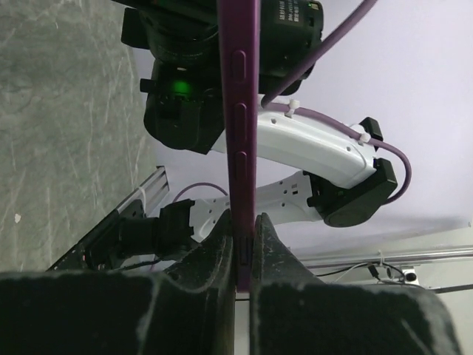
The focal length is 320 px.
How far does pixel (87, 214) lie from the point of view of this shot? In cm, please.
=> 47.4 cm
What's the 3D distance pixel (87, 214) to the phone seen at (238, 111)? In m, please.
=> 0.448 m
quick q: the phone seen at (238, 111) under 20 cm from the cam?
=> yes
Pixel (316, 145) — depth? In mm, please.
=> 314 mm
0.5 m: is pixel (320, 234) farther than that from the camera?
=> yes
